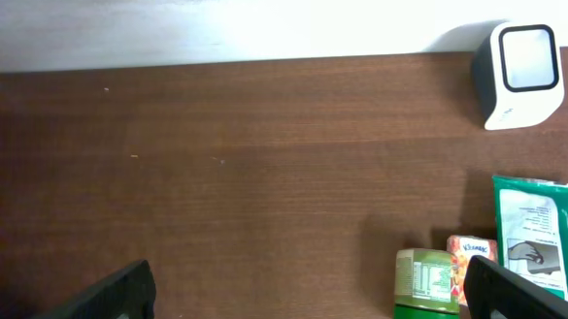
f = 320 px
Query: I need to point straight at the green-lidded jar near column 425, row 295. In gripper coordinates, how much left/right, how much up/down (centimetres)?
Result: right: 12 centimetres, down: 19 centimetres
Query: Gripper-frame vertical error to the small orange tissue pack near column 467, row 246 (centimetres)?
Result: down: 18 centimetres
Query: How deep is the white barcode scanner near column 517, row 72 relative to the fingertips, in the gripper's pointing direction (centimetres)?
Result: 34 centimetres
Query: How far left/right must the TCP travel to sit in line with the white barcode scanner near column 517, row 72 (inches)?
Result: right: 10 inches
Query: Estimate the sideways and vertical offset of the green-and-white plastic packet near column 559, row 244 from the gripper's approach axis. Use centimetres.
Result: right: 28 centimetres, down: 16 centimetres
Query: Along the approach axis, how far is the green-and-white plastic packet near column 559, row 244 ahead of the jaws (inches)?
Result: 8 inches
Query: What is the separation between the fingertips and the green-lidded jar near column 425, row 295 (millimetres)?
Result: 270 millimetres
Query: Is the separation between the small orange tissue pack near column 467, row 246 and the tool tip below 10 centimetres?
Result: no
